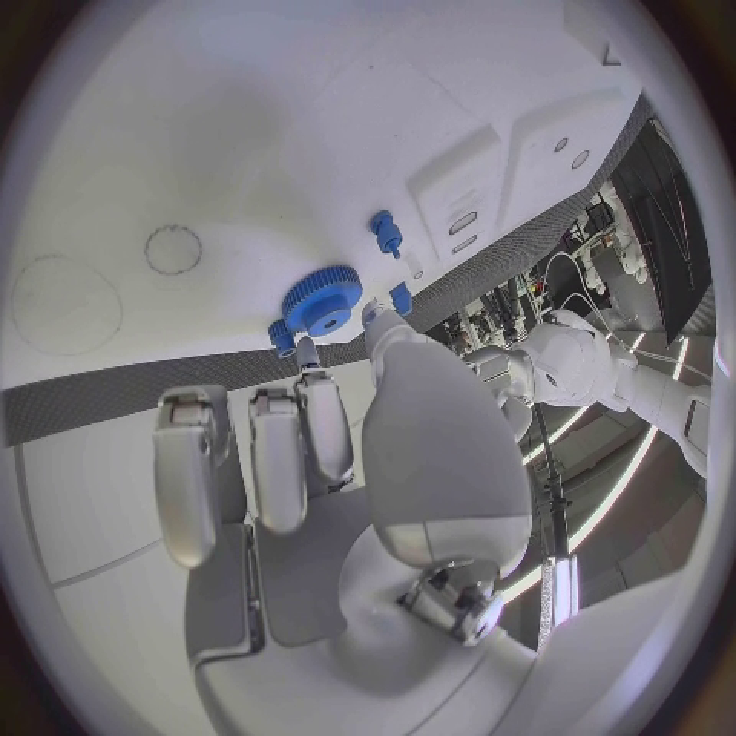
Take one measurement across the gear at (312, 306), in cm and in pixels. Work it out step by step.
True span ≈ 5.7 cm
Edge pixels: (283, 321), (361, 282)
Span in pixels = √((361 − 283)² + (321 − 282)²) = 87 px
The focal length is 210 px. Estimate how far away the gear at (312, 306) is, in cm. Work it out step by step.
Depth = focal length × true span / span in pixels = 210 × 5.7 / 87 = 13.8 cm
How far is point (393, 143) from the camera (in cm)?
6.3
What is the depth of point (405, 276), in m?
0.193
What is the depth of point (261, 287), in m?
0.107
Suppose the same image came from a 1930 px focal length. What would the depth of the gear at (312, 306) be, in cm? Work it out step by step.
Depth = focal length × true span / span in pixels = 1930 × 5.7 / 87 = 126.4 cm
